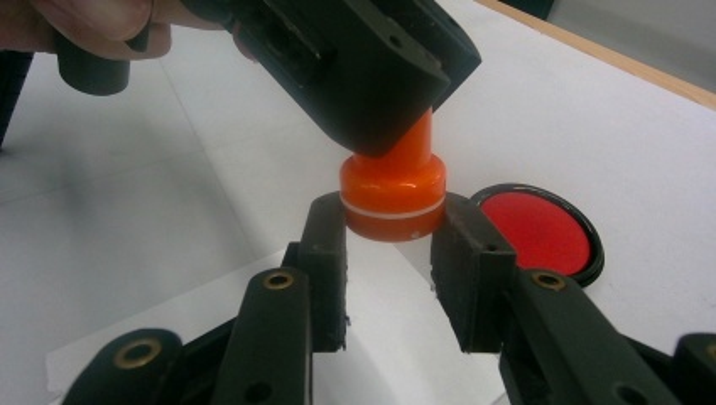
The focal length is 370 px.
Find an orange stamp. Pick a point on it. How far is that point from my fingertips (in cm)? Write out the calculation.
Where the fingertips would meet: pixel (386, 223), depth ≈ 11.2 cm
Orange stamp: pixel (394, 194), depth ≈ 7.2 cm
Ahead = object depth - fingertip depth = 7.2 - 11.2 = -4.0 cm
Right of the fingertips ≈ -0.2 cm
Down from the fingertips ≈ -0.8 cm
Straight-line distance = √(ahead² + right² + down²) = √((-4.0)² + (-0.2)² + (-0.8)²) = 4.1 cm
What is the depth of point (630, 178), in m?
0.237
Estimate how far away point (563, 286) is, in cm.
6.8
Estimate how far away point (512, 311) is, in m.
0.070
